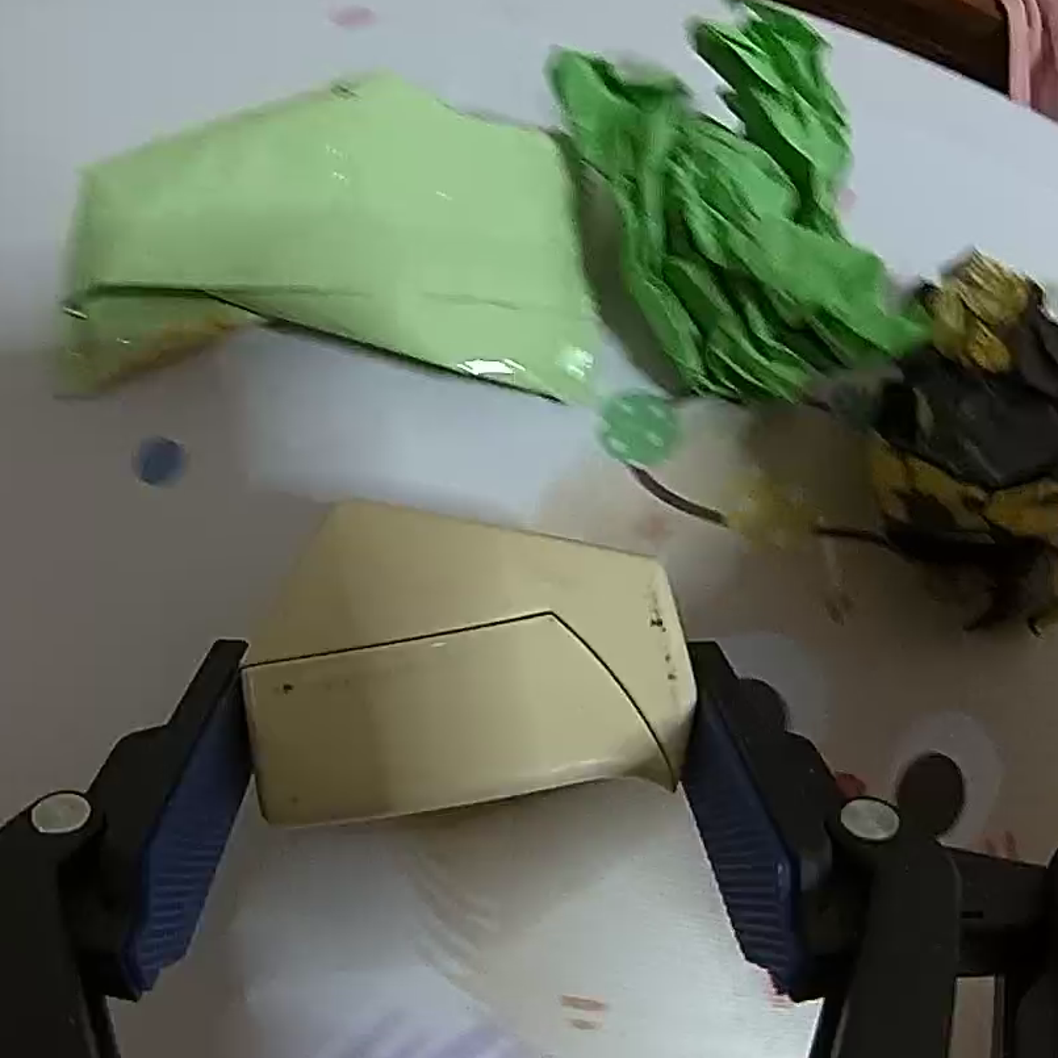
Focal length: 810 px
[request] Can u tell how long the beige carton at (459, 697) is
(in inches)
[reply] ~2.3 inches
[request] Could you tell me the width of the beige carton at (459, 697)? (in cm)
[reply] ~3.9 centimetres
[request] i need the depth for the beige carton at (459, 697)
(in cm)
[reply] ~10.1 centimetres
